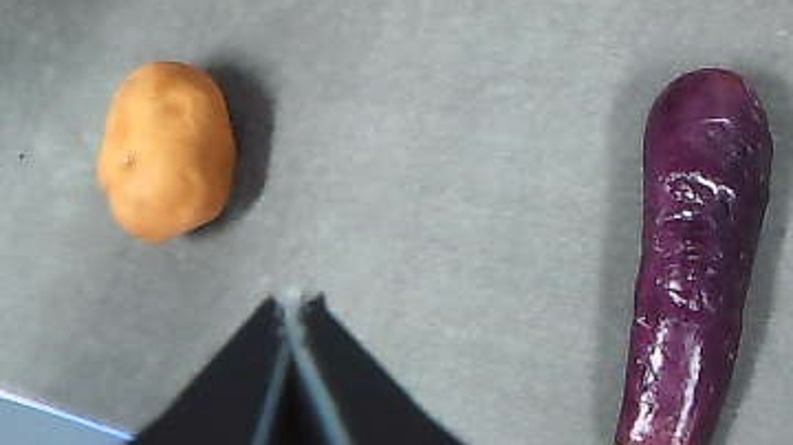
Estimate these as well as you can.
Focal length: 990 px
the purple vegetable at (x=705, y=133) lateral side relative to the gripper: right
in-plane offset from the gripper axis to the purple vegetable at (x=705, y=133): right 0.146 meters; down 0.058 meters
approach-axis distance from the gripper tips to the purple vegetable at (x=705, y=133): 0.215 meters
